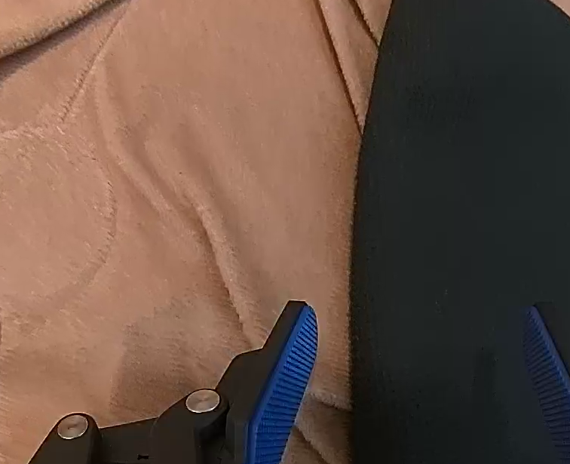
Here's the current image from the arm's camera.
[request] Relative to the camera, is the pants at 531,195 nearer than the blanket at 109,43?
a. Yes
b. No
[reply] b
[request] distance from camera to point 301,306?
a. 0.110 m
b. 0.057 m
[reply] a
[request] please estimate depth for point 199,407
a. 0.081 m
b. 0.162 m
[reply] a
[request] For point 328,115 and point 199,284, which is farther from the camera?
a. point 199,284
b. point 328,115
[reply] b
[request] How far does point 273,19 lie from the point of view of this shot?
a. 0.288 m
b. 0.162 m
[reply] b
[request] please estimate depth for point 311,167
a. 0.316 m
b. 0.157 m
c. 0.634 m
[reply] b
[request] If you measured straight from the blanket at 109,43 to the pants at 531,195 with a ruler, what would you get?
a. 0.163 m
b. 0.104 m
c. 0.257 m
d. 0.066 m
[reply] a
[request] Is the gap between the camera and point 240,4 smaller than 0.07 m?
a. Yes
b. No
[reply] b
